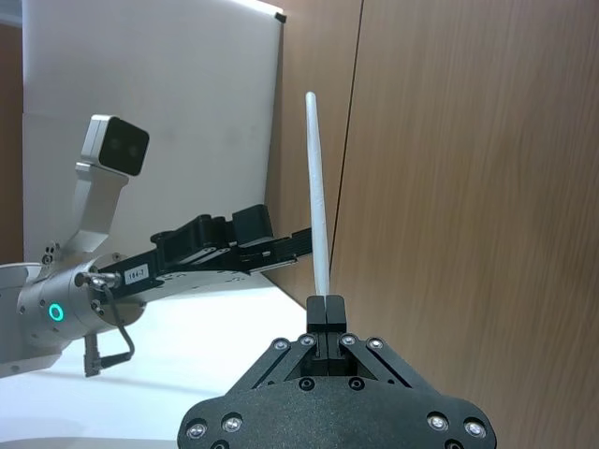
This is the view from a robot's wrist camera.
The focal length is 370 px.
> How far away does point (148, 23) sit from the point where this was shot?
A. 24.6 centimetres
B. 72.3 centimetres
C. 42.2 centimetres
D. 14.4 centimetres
B
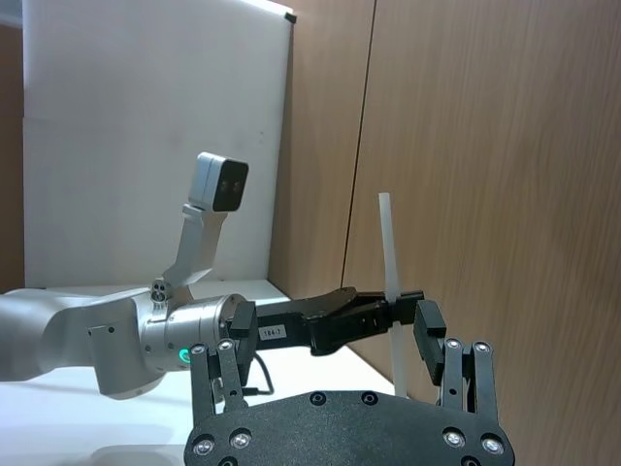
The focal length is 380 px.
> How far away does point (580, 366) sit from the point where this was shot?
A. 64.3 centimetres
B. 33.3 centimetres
B
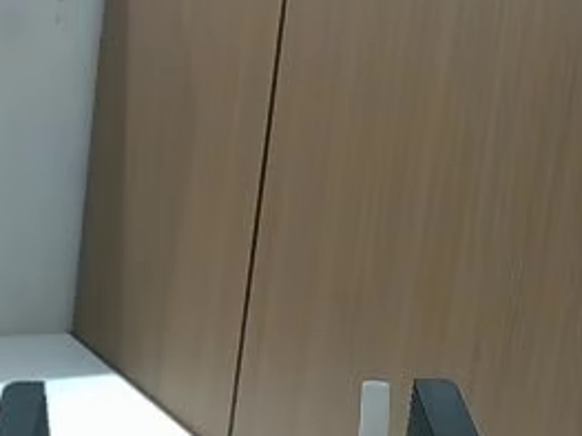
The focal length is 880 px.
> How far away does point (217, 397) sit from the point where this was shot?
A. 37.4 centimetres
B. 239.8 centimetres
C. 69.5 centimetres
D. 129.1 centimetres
C
